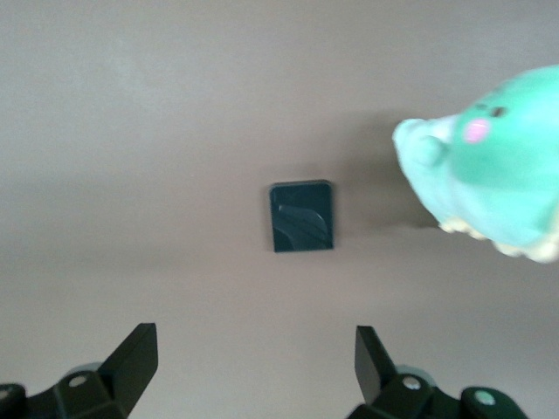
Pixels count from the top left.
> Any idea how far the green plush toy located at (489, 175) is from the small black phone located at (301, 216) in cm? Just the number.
21.3
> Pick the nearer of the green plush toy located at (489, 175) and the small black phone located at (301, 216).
green plush toy
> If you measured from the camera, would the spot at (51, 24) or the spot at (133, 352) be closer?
spot at (133, 352)
